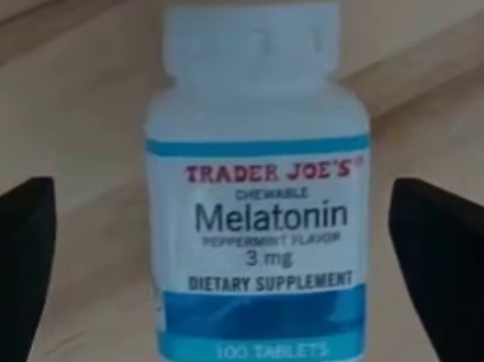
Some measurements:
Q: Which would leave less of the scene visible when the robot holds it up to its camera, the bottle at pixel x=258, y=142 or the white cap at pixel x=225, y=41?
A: The bottle
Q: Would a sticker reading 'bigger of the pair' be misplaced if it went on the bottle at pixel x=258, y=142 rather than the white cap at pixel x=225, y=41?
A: No
